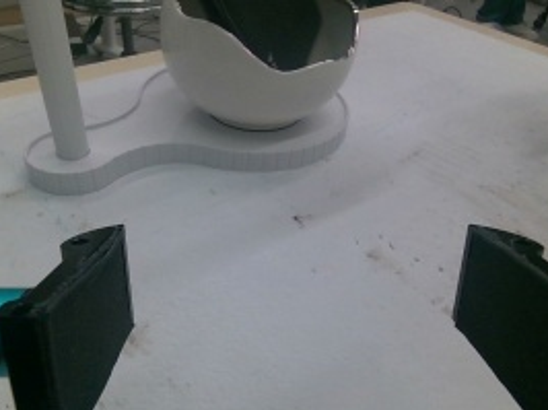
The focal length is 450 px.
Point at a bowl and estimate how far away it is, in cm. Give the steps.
Position in the image: (258, 54)
Edges: (167, 64), (351, 64)
Size in the image = 351 - 167 = 184 px
Physical size ~ 11.9 cm
Depth = focal length * physical size / size in the image = 450 * 11.9 / 184 = 29.1 cm
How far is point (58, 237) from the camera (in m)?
0.24
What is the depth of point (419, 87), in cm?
44.2
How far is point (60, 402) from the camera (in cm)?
7.1
